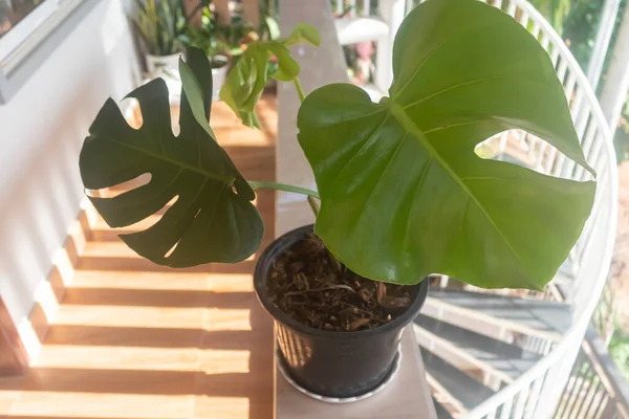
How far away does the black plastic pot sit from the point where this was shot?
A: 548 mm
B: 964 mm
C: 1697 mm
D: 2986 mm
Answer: B: 964 mm
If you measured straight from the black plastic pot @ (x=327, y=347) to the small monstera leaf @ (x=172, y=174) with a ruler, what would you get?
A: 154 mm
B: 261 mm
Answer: B: 261 mm
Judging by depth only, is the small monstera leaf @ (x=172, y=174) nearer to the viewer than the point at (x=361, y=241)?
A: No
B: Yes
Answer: A: No
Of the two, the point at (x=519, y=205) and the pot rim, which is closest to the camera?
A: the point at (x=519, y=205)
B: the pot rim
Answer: A: the point at (x=519, y=205)
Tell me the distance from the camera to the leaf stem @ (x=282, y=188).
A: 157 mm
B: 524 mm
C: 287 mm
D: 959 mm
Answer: D: 959 mm
